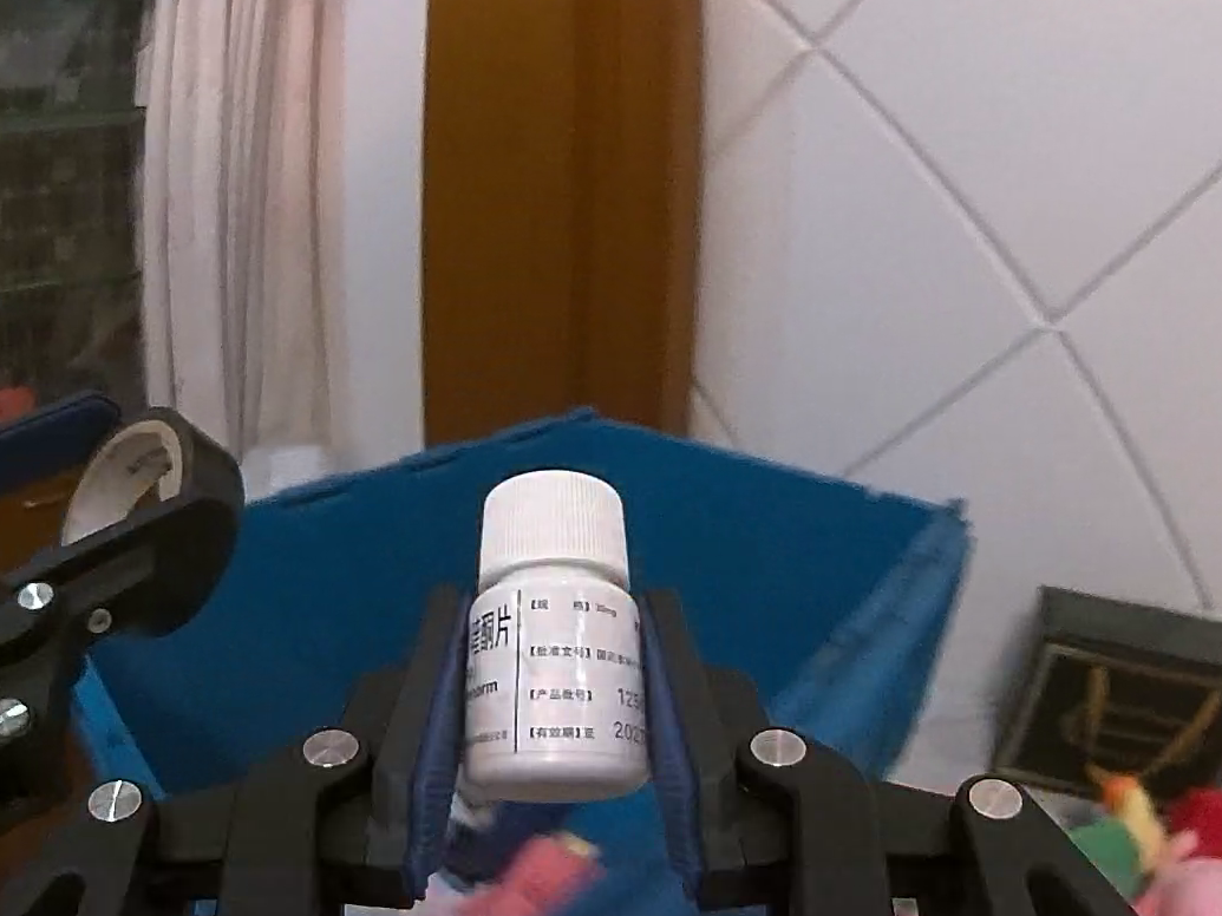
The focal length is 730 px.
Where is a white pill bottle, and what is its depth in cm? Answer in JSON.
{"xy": [553, 652], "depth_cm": 10.1}
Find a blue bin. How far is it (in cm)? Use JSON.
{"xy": [806, 545], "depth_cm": 62.3}
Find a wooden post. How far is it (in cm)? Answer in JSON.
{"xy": [559, 26], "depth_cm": 81.7}
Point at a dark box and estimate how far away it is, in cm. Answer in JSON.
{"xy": [1137, 711], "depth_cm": 47.8}
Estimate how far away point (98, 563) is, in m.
0.116
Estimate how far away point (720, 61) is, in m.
0.839
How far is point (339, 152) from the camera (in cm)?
149.0
